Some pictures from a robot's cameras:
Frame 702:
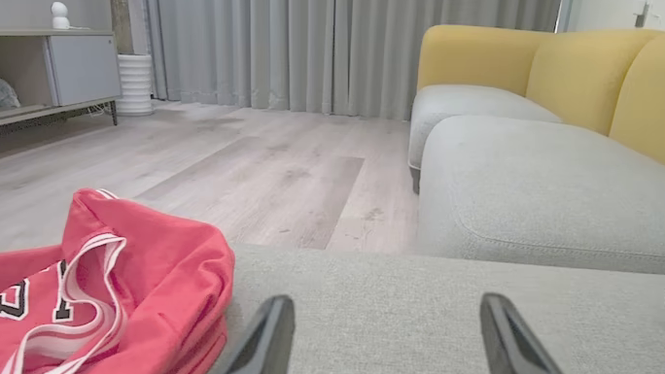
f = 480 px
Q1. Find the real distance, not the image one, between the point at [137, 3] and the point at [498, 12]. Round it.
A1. 2.6 meters

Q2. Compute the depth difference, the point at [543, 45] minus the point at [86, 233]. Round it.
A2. 2.2 meters

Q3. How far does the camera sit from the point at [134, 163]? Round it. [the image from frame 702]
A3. 2.2 meters

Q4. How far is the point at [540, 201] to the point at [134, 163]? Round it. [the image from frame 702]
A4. 1.9 meters

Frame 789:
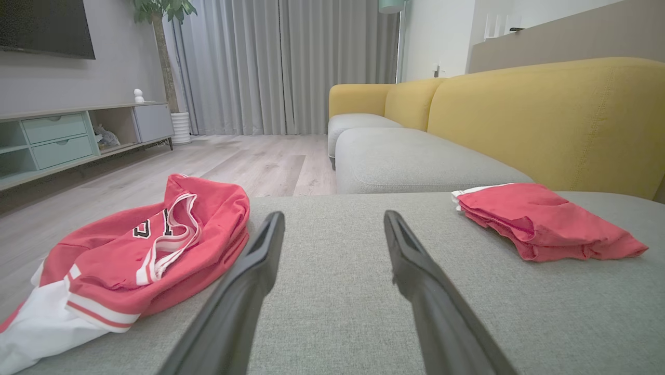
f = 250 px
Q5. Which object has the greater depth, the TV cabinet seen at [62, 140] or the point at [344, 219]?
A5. the TV cabinet seen at [62, 140]

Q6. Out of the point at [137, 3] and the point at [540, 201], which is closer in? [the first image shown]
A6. the point at [540, 201]

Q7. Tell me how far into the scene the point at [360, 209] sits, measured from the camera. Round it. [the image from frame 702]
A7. 1.7 meters

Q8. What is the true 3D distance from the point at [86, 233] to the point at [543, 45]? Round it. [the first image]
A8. 2.7 meters

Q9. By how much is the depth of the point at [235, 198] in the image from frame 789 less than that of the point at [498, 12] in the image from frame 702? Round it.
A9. 3.1 meters

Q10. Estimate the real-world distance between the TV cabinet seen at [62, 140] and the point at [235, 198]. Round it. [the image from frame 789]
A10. 2.0 meters

